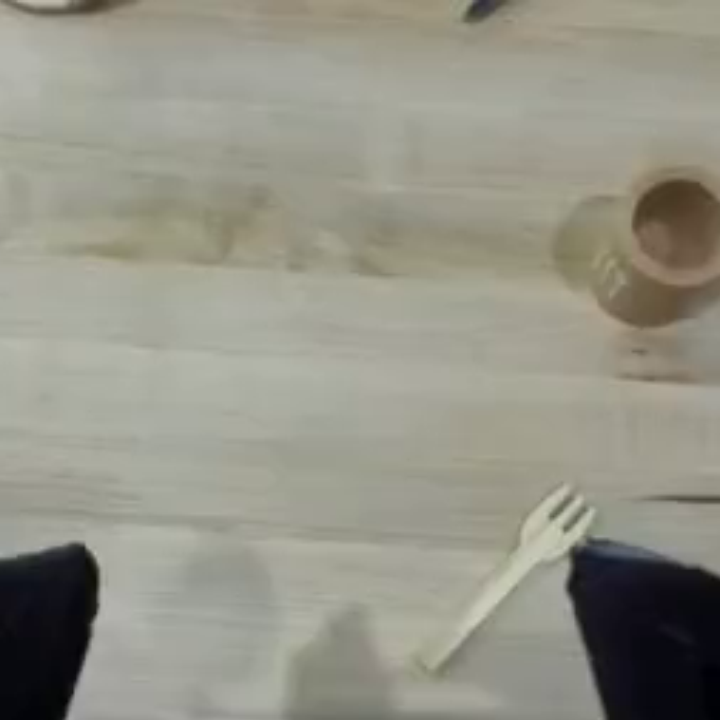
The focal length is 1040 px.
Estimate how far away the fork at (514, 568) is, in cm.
50.9
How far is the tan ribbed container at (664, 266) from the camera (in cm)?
47.4
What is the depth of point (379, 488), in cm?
51.4
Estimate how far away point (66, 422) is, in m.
0.523
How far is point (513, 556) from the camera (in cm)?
50.6
